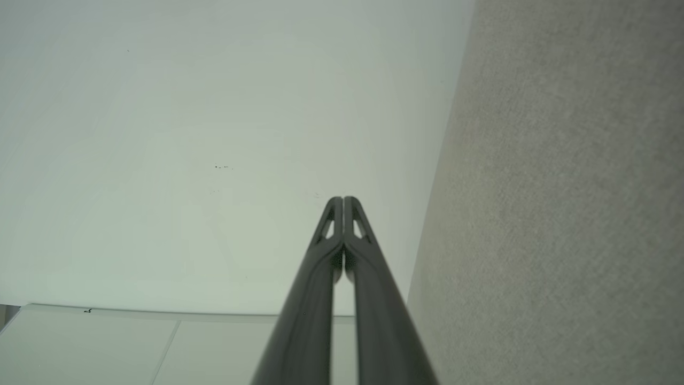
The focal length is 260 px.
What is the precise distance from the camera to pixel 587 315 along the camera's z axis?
15.0 centimetres

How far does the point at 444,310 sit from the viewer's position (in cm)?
37.0

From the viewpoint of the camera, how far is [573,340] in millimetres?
160

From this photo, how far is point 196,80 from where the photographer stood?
22.46 inches

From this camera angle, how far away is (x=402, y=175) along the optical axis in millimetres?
689

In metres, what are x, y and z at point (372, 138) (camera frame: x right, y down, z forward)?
(0.076, -0.124, 0.633)

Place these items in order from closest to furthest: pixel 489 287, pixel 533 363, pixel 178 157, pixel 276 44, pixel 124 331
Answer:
pixel 533 363
pixel 489 287
pixel 276 44
pixel 178 157
pixel 124 331

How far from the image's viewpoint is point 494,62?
0.251 metres

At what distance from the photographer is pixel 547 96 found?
0.182 meters

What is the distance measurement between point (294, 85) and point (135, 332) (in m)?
1.022

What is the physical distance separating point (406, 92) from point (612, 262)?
1.652 feet

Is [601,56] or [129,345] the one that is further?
[129,345]

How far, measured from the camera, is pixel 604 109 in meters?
0.141

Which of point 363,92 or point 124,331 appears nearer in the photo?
point 363,92

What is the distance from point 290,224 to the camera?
796mm

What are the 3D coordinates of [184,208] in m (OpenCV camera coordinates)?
(-0.469, 0.057, 0.775)

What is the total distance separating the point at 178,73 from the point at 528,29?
637 millimetres

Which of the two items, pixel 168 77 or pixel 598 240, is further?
pixel 168 77

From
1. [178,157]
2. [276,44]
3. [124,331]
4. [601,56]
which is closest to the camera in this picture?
[601,56]

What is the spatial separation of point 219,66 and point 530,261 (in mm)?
628

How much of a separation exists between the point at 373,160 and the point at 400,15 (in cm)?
31.3

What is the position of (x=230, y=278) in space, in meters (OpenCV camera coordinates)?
(-0.403, 0.326, 0.948)

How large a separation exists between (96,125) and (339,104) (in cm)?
61.7
